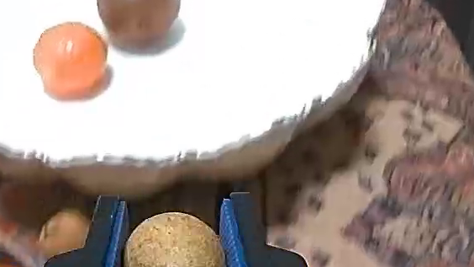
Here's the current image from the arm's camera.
Where should a text box go to avoid covering the small orange tangerine @ 70,59, right or left?

right

The small orange tangerine @ 70,59 never gets reached by a sideways scan starting at the image centre if the scan goes which way, right or left?

right

